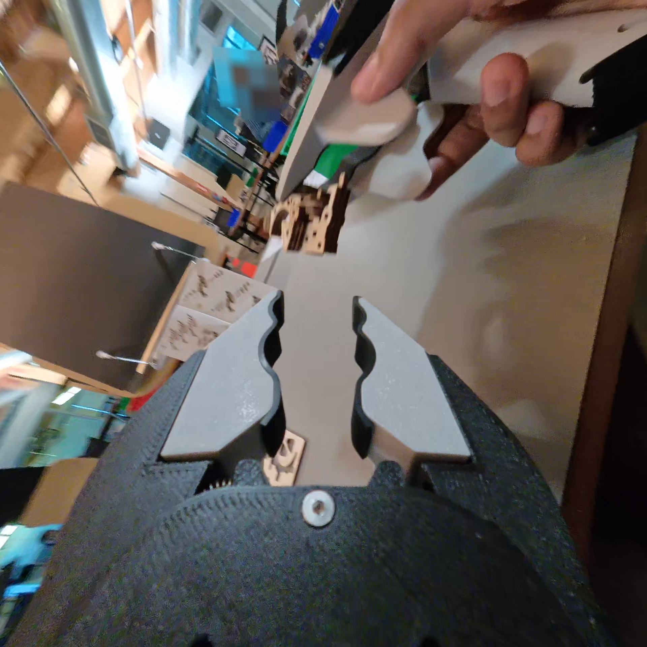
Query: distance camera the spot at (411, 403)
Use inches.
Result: about 3.0 inches
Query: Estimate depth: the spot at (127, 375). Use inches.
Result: about 18.3 inches
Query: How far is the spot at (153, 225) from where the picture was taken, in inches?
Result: about 20.0 inches
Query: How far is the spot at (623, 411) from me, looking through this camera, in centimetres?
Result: about 10.0 centimetres
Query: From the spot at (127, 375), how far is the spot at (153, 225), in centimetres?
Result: about 27.6 centimetres
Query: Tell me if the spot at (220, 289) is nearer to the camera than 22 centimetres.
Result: nope
